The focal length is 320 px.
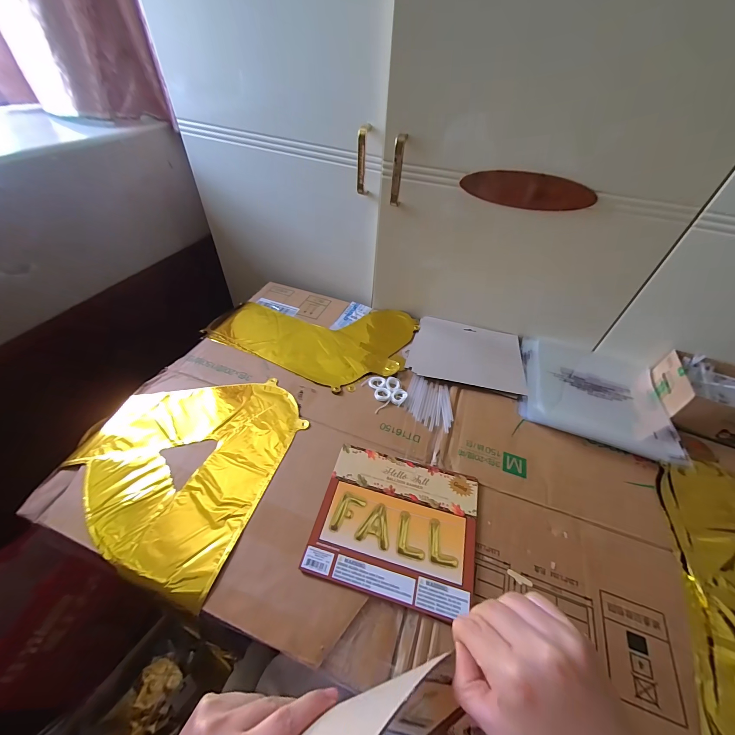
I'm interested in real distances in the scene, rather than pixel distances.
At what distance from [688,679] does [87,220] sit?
4.697 feet

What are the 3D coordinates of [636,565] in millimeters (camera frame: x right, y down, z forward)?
(328, 241, 389)

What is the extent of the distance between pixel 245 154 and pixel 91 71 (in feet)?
1.227

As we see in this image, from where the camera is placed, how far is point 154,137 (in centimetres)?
95.3

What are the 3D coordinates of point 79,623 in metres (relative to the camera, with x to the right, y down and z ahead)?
(-0.688, 0.612, 0.763)

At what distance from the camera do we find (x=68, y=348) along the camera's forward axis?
2.345ft

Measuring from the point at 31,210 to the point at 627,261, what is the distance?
1191 millimetres

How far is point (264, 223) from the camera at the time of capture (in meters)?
0.984

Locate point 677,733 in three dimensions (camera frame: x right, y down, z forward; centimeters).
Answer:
(29.1, 34.3, 30.0)

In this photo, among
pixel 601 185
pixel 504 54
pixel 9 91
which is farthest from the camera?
pixel 9 91

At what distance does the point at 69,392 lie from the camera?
763mm

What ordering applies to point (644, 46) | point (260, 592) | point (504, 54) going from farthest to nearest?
point (504, 54) > point (644, 46) > point (260, 592)

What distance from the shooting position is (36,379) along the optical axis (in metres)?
0.696

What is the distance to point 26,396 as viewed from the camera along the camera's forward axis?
2.316 ft

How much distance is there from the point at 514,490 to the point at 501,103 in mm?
672

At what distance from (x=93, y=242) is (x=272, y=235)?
0.510 meters

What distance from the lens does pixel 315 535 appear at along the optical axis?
1.274 ft

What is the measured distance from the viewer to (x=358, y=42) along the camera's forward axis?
0.793 meters

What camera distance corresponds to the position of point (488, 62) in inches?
21.63

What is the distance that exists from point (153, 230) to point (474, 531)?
1.361 m

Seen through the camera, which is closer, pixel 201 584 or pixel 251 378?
pixel 201 584

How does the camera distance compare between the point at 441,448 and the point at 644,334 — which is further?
the point at 644,334
